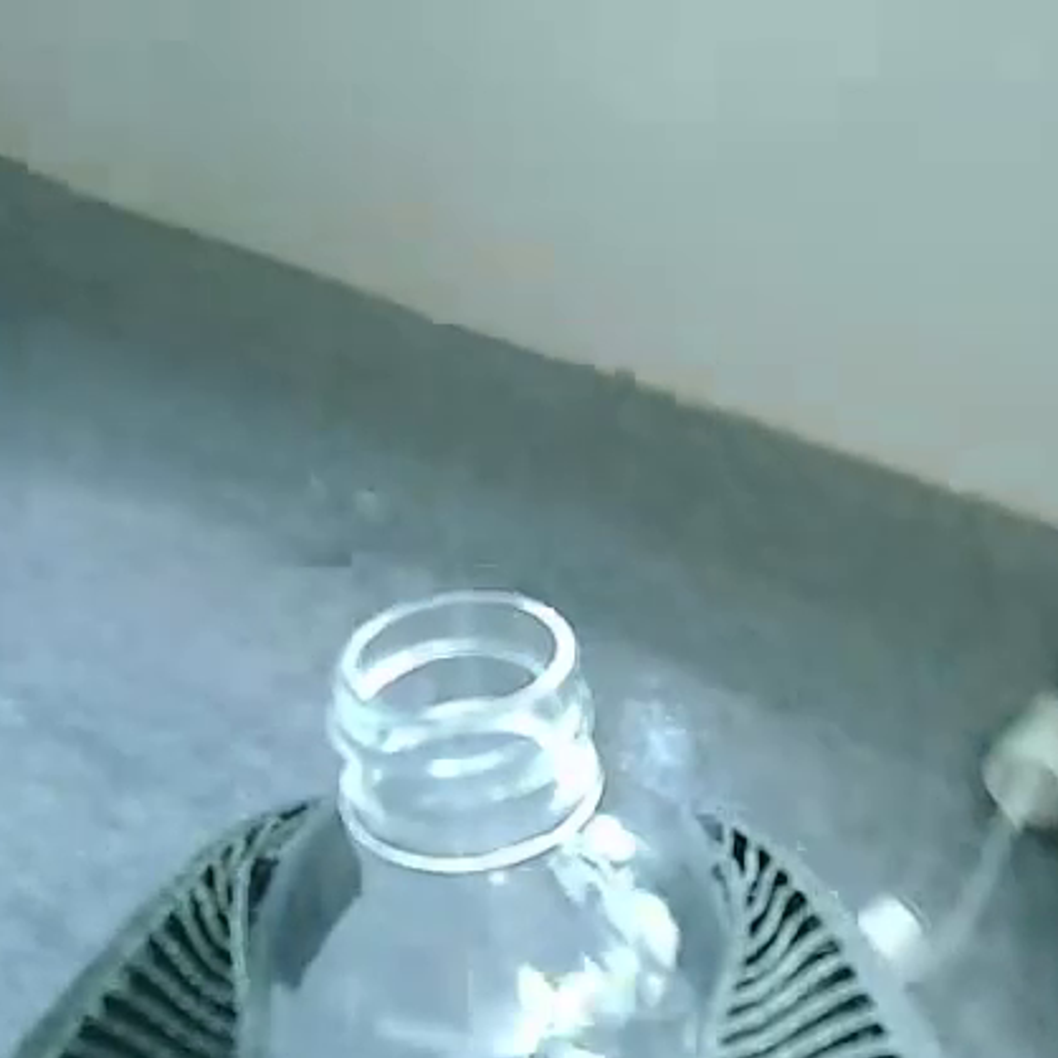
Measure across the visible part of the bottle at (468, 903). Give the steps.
True span ≈ 4.4 cm
Edges: (261, 903), (725, 903)
Apparent span = 725 − 261 = 464 px
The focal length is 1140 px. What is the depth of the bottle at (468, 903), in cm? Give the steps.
Distance = focal length × true span ÷ apparent span = 1140 × 4.4 ÷ 464 = 10.8 cm
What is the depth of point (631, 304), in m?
0.52
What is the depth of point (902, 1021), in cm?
9.0
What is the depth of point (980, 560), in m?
0.44
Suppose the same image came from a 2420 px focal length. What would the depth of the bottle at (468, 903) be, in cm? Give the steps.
Distance = focal length × true span ÷ apparent span = 2420 × 4.4 ÷ 464 = 22.9 cm
